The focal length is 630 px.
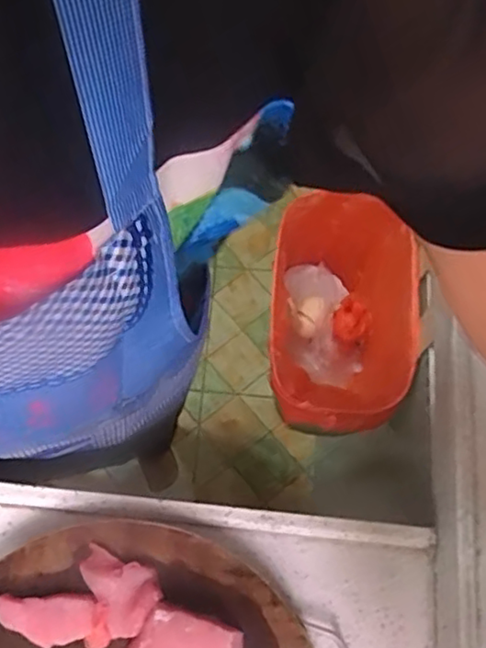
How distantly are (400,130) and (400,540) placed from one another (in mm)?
403

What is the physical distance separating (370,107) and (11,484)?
44.1cm

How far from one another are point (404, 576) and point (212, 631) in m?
0.184

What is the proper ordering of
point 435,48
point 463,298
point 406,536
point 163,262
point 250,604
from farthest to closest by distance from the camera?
point 406,536 → point 250,604 → point 463,298 → point 163,262 → point 435,48

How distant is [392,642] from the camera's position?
20.22 inches

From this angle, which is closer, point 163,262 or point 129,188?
point 129,188

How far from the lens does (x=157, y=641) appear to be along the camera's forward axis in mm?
439

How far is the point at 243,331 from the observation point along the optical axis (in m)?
1.414

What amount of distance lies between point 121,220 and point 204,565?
1.151 ft

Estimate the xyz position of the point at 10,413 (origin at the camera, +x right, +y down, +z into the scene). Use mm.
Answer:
(-125, 48, 323)

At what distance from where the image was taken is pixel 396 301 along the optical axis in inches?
28.31

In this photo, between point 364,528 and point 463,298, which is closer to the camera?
point 463,298

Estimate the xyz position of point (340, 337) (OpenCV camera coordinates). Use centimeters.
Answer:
(11.6, 1.9, 78.5)

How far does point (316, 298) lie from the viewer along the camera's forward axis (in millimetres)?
847

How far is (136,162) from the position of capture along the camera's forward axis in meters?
0.212

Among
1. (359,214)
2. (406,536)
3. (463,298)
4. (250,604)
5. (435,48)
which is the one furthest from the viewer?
(359,214)

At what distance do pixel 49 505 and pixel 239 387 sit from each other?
87.3 centimetres

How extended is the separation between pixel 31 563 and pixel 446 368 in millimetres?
385

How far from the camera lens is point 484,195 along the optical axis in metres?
0.247

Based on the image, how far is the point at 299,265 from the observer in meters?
0.815

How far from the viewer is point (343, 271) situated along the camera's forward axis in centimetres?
84.5

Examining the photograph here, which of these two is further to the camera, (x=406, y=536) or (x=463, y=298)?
(x=406, y=536)

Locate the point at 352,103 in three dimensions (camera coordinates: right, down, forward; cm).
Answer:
(3.7, -7.7, 23.6)
